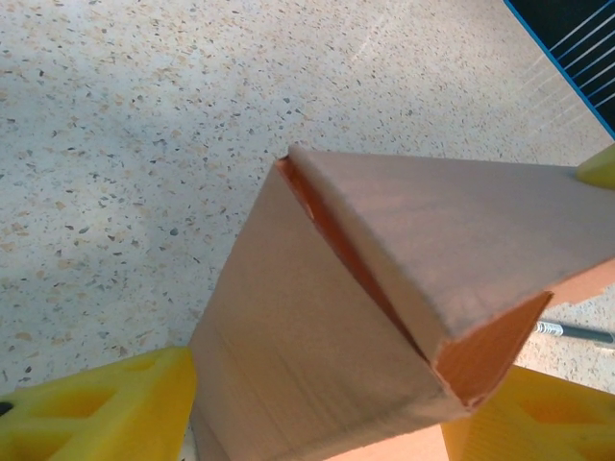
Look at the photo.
<question>Which of the paper box seen at 317,318 or the stick seen at 577,332 is the shorter distance from the camera? Answer in a sentence.</question>
<answer>That would be the paper box.</answer>
<question>Along the viewing direction, how far away is point 543,355 (centimetres)? Tell me briefly.</question>
<answer>Depth: 23.2 centimeters.</answer>
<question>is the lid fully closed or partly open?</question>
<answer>partly open</answer>
<question>Which has the lower depth value, point 577,313 or point 149,335? Answer in a sentence.</question>
<answer>The nearer one is point 149,335.</answer>
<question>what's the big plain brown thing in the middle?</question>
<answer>a cardboard box</answer>
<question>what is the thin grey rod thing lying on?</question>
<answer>it's lying on the speckled surface.</answer>
